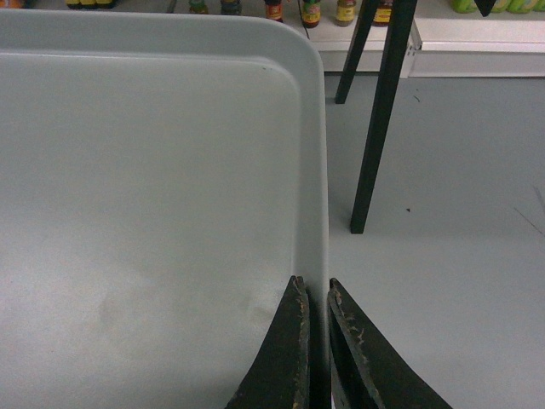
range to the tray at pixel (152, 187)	12 centimetres.
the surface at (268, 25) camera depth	14 centimetres.
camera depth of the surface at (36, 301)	10 centimetres.
